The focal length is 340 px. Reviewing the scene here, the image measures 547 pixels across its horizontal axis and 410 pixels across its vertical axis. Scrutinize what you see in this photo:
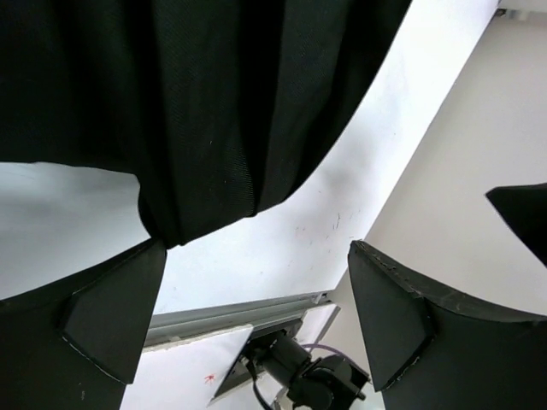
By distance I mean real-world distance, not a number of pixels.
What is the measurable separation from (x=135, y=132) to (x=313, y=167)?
133 mm

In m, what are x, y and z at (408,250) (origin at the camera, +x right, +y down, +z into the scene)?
(0.313, 0.094, 0.741)

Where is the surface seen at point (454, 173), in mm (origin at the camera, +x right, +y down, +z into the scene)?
(410, -75, 728)

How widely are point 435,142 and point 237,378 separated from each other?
2.116 feet

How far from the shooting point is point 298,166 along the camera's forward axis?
0.221 meters

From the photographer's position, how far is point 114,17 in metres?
0.097

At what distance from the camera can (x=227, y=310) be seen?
371 millimetres

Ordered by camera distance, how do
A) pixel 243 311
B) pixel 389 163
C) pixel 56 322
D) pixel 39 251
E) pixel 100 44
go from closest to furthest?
pixel 56 322 < pixel 100 44 < pixel 39 251 < pixel 243 311 < pixel 389 163

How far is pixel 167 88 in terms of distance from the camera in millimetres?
111

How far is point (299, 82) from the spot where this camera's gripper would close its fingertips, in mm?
81

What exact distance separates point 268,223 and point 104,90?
247 millimetres

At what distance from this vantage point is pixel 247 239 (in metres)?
0.327

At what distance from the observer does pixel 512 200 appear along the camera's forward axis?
0.306 m

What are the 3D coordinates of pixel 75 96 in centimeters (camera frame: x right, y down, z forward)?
(-6.7, -3.9, 11.7)

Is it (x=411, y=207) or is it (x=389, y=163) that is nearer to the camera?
(x=389, y=163)

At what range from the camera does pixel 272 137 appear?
0.168 meters

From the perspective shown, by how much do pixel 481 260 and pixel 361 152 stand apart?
0.417 metres

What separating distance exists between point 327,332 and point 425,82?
22.32 inches

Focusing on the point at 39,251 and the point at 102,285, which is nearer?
the point at 102,285

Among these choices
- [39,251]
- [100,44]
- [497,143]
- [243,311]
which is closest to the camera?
[100,44]

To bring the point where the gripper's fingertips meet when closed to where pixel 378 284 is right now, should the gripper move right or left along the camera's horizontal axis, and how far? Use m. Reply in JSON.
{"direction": "right", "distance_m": 0.041}

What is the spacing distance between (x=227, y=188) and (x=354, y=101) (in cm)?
9.7

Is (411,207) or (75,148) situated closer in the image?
(75,148)

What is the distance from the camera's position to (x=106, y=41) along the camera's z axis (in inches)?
3.94

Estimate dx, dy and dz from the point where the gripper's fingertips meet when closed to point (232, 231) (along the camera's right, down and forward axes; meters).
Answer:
(-0.026, 0.003, 0.149)

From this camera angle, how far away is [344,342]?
76.5cm

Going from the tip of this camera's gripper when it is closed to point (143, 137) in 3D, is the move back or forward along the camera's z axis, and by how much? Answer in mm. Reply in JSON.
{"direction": "back", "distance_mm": 30}
